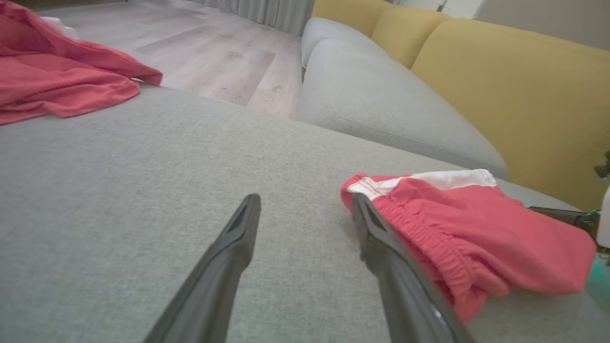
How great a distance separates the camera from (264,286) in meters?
0.15

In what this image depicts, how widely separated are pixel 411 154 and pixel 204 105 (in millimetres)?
330

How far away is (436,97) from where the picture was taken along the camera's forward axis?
0.87 metres

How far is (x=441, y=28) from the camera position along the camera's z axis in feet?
4.03

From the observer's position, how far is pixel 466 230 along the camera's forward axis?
159mm

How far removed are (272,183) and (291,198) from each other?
0.082 feet

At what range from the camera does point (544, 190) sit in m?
0.60

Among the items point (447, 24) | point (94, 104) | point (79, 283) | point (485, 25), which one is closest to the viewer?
point (79, 283)

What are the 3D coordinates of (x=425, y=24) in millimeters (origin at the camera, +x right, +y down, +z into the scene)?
(729, -961, 1377)

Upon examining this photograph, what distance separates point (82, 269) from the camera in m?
0.13

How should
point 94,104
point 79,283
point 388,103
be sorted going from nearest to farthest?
point 79,283
point 94,104
point 388,103

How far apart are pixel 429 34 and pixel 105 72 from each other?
164.2 centimetres

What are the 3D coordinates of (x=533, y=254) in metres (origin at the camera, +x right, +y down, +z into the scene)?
(0.166, 0.053, 0.162)

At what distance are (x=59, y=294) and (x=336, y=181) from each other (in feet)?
0.72

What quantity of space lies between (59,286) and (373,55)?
1303mm

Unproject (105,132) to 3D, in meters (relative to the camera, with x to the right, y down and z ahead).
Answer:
(-0.193, -0.048, 0.217)

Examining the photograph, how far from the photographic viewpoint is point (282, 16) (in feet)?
9.92

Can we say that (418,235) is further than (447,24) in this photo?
No

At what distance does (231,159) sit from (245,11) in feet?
11.90

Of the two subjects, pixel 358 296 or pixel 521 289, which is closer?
pixel 358 296

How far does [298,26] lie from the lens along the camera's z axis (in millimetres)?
3082

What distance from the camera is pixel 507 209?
0.693ft

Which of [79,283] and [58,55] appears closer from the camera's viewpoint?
[79,283]
